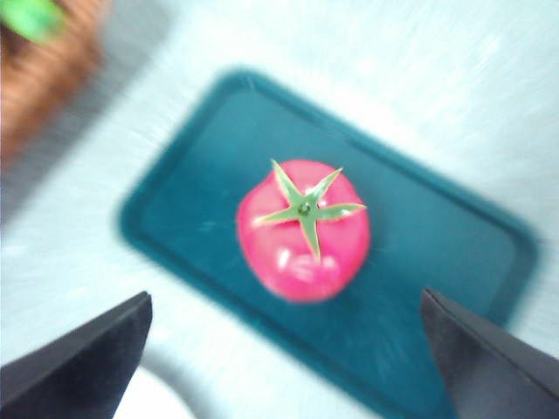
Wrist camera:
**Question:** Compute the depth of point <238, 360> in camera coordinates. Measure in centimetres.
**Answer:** ~26.1 cm

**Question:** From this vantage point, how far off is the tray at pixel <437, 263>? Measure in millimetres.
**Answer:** ~271 mm

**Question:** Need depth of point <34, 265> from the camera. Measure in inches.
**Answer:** ~11.2 in

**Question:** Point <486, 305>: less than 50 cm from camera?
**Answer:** yes

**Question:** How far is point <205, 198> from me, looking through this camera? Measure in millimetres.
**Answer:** ~289 mm

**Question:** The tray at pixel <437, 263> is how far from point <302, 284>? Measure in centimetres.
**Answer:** ~11.1 cm

